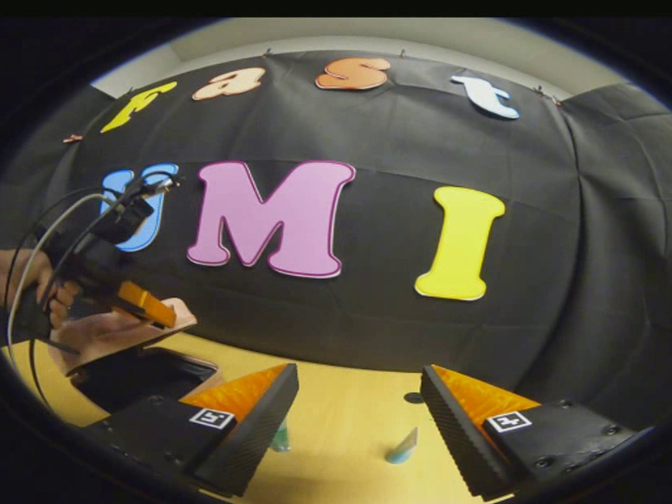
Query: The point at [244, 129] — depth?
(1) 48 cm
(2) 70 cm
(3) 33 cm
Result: 1
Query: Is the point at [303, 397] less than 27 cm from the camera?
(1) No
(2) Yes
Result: 1
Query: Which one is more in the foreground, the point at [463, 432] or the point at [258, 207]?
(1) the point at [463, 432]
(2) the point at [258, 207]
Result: 1
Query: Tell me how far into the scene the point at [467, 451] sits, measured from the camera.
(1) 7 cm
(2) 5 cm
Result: 2
